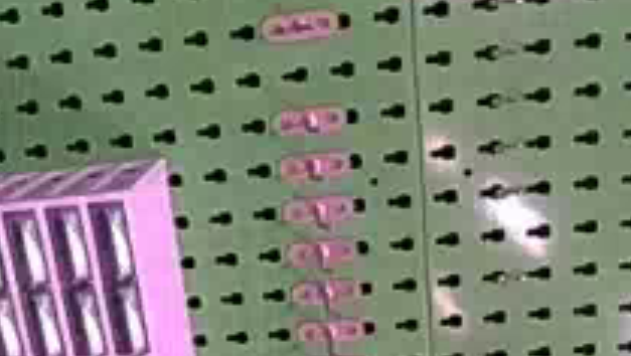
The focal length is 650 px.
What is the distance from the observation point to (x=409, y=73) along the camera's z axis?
696 millimetres

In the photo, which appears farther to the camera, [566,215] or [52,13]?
[566,215]

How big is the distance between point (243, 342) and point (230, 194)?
0.187 metres

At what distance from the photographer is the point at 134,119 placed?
70.0cm

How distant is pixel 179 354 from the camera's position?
0.688m

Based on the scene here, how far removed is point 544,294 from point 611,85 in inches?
9.26

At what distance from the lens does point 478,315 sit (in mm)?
763

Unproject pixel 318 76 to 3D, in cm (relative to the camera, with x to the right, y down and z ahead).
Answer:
(0.1, -10.6, 69.5)

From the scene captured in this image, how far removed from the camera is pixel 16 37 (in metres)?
0.676

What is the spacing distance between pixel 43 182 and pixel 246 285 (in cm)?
25.4

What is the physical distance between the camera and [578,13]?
2.253ft

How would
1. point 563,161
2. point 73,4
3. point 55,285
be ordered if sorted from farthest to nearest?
point 563,161 → point 73,4 → point 55,285

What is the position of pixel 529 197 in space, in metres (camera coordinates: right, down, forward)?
(0.228, 0.022, 0.731)

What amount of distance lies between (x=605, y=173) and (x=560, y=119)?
0.258 feet

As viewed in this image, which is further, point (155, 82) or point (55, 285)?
point (155, 82)

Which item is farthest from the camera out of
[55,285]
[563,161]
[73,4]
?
[563,161]

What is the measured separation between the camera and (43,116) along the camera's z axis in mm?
696

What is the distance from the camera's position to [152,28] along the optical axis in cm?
67.8

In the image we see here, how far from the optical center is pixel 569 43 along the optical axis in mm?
693

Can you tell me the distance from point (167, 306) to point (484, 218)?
356mm

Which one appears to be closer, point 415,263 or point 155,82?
point 155,82

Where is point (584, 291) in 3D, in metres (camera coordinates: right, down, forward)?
(0.297, 0.127, 0.759)

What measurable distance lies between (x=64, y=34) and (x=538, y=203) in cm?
54.2
